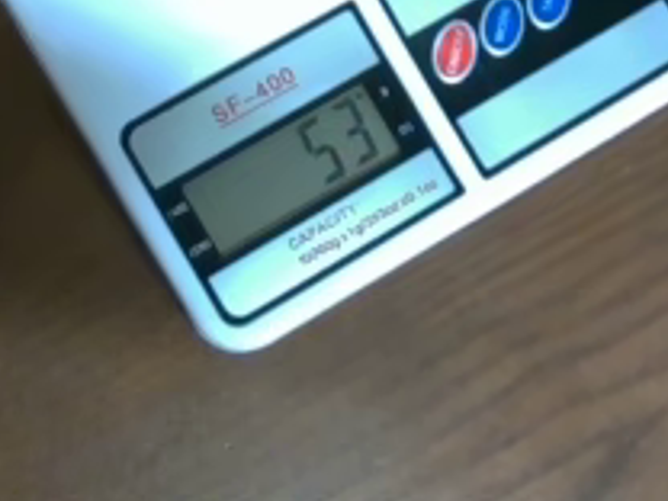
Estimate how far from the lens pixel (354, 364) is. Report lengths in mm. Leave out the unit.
264

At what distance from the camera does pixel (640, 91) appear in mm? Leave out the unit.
275

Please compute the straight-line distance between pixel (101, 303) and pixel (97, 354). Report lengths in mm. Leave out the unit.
13

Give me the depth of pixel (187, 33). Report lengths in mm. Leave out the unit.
251

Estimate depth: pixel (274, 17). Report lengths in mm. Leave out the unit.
255

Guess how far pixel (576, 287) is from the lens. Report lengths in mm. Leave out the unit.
277

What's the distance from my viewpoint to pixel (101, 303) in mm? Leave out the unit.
257

